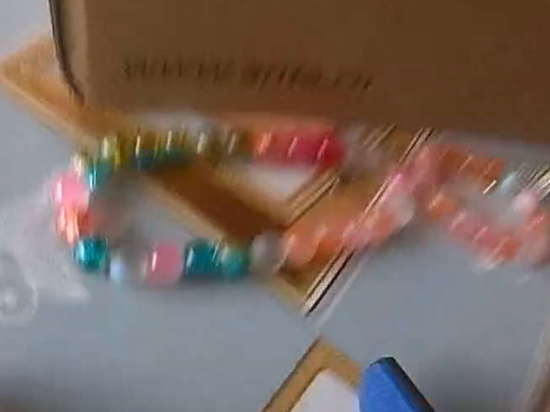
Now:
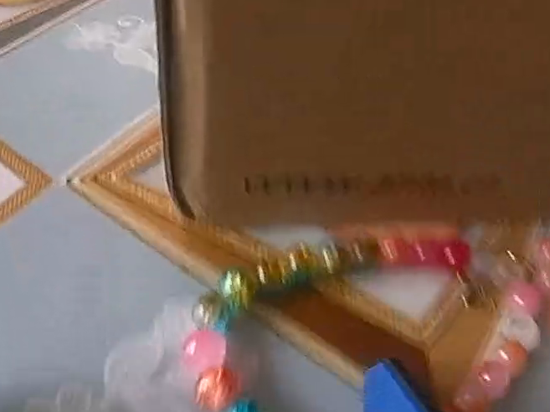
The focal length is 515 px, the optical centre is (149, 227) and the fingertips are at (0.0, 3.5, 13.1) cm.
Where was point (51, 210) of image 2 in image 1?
out of view
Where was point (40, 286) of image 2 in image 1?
out of view
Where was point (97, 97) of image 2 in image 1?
[18, 3]
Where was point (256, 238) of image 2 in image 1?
[138, 118]
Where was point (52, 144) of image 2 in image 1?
out of view
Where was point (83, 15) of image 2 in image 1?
out of view
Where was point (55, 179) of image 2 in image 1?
out of view
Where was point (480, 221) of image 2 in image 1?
[360, 125]
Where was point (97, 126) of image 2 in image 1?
[12, 25]
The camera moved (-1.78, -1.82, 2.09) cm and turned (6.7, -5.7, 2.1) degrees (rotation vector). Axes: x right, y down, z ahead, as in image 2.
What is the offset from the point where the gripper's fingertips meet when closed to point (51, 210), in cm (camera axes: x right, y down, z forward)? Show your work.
Match in image 1: out of view, so can't triangulate
Depth by eye ~ 15.1 cm
Right of the camera = (x - centre x) * depth / focal length = (51 - 149) * 15.1 / 515 = -2.9 cm
Down from the camera = (y - centre y) * depth / focal length = (210 - 227) * 15.1 / 515 = -0.5 cm
From the fingertips = (right, down, depth) - fingertips = (-2.9, -0.5, 15.1) - (0.0, 3.5, 13.1) = (-2.9, -4.0, 2.0) cm
Between the fingers? no
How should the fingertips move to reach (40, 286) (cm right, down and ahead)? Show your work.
Match in image 1: out of view, so can't triangulate
Depth by eye ~ 13.7 cm
Right of the camera = (x - centre x) * depth / focal length = (40 - 149) * 13.7 / 515 = -2.9 cm
Down from the camera = (y - centre y) * depth / focal length = (286 - 227) * 13.7 / 515 = 1.6 cm
From the fingertips = (right, down, depth) - fingertips = (-2.9, 1.6, 13.7) - (0.0, 3.5, 13.1) = (-2.9, -1.9, 0.6) cm
Between the fingers? maybe
